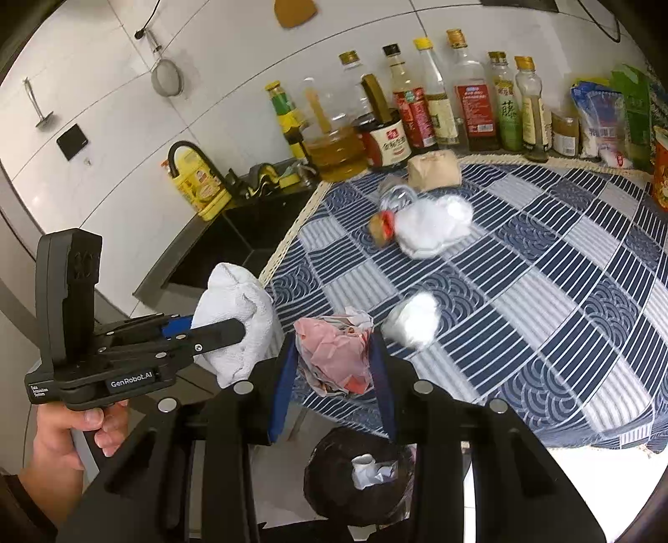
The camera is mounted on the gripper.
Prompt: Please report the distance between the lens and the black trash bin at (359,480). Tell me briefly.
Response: That's 47.2 centimeters.

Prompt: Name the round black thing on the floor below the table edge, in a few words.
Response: a trash bin with a black liner

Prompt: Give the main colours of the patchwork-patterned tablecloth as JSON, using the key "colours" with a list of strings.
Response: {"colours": ["blue", "white"]}

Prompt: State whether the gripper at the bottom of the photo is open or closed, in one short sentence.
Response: The gripper is open.

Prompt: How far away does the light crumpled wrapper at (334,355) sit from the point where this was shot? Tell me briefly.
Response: Approximately 12.2 centimeters.

